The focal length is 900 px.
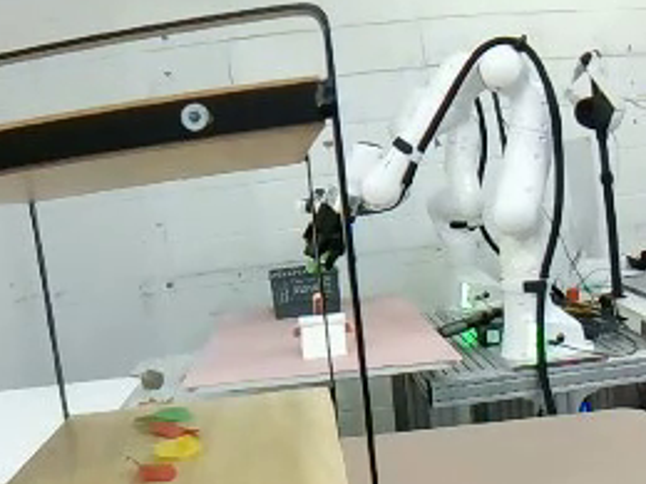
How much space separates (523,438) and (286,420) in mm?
502

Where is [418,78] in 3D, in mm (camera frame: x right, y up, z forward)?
(397, 669, 3629)

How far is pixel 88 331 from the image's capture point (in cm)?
355.6

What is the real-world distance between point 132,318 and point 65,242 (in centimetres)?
41.7

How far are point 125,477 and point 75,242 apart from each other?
10.452ft

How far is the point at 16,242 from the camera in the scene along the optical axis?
10.955ft

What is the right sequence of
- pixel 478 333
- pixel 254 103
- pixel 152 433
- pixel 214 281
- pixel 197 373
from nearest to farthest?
pixel 254 103 < pixel 152 433 < pixel 197 373 < pixel 478 333 < pixel 214 281

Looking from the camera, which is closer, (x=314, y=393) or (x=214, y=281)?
(x=314, y=393)

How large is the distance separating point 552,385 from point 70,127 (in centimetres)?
181.1

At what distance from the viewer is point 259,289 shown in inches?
142.59

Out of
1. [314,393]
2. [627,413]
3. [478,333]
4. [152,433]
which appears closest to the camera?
[152,433]

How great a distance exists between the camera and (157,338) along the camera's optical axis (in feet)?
11.761

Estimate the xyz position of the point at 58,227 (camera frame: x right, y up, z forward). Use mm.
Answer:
(-1062, 74, 3534)

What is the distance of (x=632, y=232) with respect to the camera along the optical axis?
371.9 cm

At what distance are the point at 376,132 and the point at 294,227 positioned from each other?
19.92 inches

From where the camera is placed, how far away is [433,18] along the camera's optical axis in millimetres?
3624

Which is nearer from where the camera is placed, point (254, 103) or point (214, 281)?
point (254, 103)

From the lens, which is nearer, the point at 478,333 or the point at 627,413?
the point at 627,413

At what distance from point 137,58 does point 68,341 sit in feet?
3.908

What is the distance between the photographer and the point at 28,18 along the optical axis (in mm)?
3506

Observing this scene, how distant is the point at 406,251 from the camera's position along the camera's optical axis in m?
3.563

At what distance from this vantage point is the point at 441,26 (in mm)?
3627

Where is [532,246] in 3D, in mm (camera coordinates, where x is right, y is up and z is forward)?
(477, -3, 2010)
